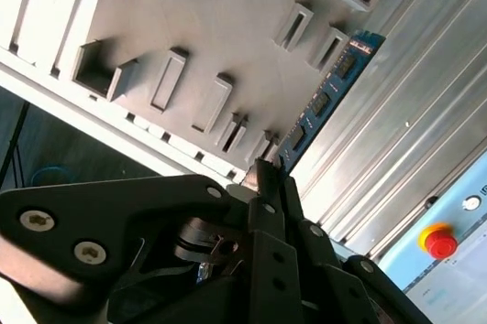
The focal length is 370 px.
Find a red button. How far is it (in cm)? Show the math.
Pixel: (440, 243)
Edges: (433, 232), (449, 256)
Span in the image = sqrt((449 - 433)^2 + (256 - 232)^2) = 29 px
True span: about 2.9 cm
Distance = focal length * true span / span in the image = 370 * 2.9 / 29 = 37.0 cm
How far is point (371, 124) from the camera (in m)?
0.36
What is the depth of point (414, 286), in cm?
42.1
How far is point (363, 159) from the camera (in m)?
0.38
